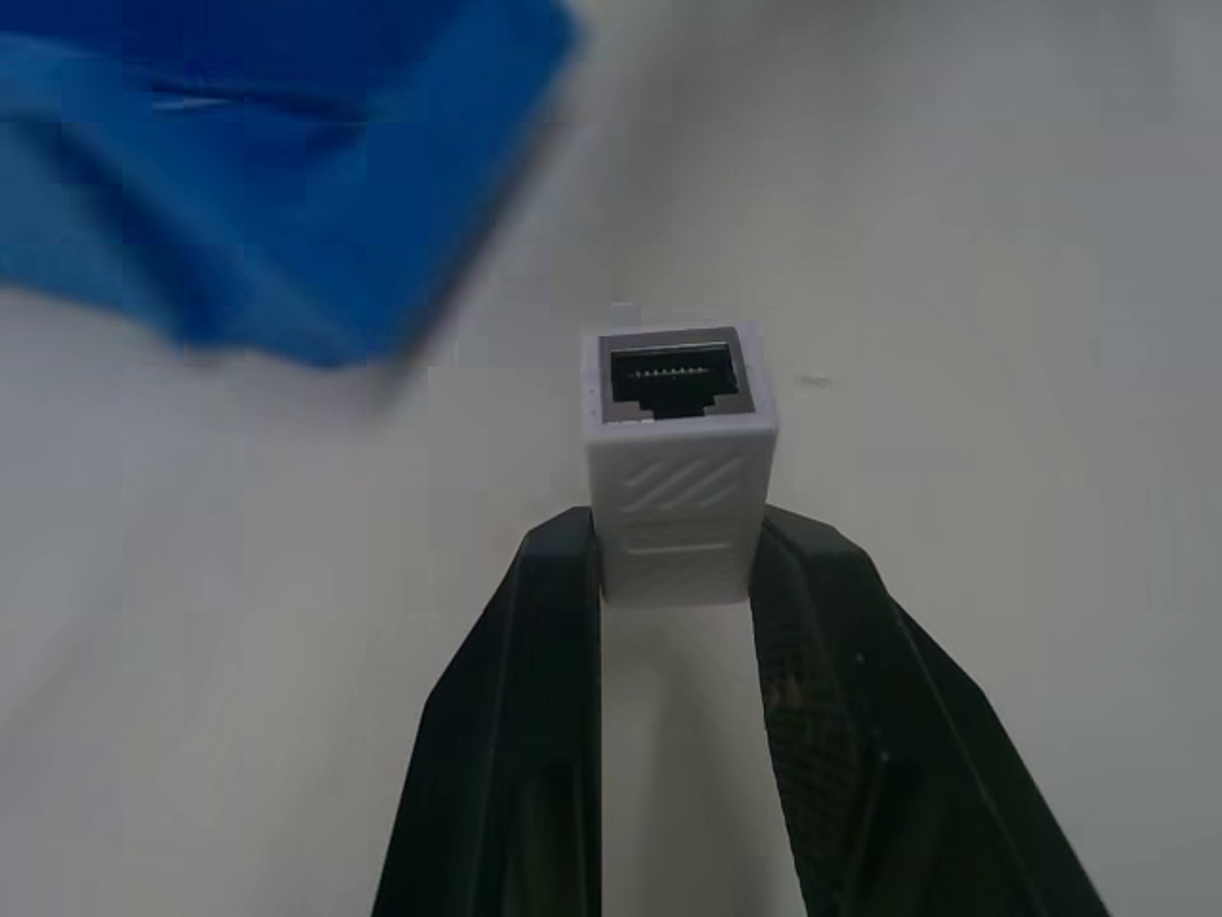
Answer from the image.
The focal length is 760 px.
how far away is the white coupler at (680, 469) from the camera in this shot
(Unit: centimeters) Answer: 8.2 centimeters
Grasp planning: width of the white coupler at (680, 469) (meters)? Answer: 0.020 meters
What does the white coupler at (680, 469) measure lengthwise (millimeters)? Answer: 36 millimeters
